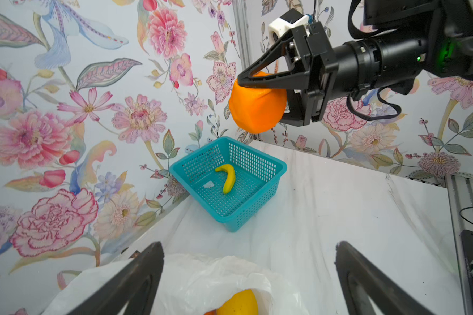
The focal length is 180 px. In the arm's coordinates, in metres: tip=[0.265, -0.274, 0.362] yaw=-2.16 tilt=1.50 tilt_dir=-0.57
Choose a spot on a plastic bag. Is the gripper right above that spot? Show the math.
Plastic bag: at (200, 281)
Spot straight below the gripper: below the picture
Gap right in the picture ≈ -0.073 m
Gap up in the picture ≈ 0.044 m
Picture right, in the arm's axes = (cos(yaw), sin(yaw)) = (cos(-2.16), sin(-2.16)) = (-0.556, -0.831)
Picture up, in the arm's axes = (-sin(yaw), cos(yaw)) = (0.831, -0.556)
Move = gap right · picture right + gap up · picture up = -0.073 · (-0.556, -0.831) + 0.044 · (0.831, -0.556) = (0.077, 0.036) m
Target = tip + move = (0.265, -0.274) + (0.077, 0.036) = (0.342, -0.238) m
Length of the move = √(0.077² + 0.036²) = 0.085 m
Lined up (within 0.02 m)? 0.085 ≥ 0.02, so no
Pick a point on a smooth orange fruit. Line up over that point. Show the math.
Smooth orange fruit: at (256, 105)
Spot straight below the gripper: below the picture
Gap right in the picture ≈ 0.014 m
Gap up in the picture ≈ 0.151 m
Picture right, in the arm's axes = (cos(yaw), sin(yaw)) = (cos(-2.16), sin(-2.16)) = (-0.556, -0.831)
Picture up, in the arm's axes = (-sin(yaw), cos(yaw)) = (0.831, -0.556)
Move = gap right · picture right + gap up · picture up = 0.014 · (-0.556, -0.831) + 0.151 · (0.831, -0.556) = (0.118, -0.096) m
Target = tip + move = (0.265, -0.274) + (0.118, -0.096) = (0.383, -0.370) m
Length of the move = √(0.118² + (-0.096)²) = 0.152 m
Already lined up (within 0.02 m)? 0.152 ≥ 0.02, so no
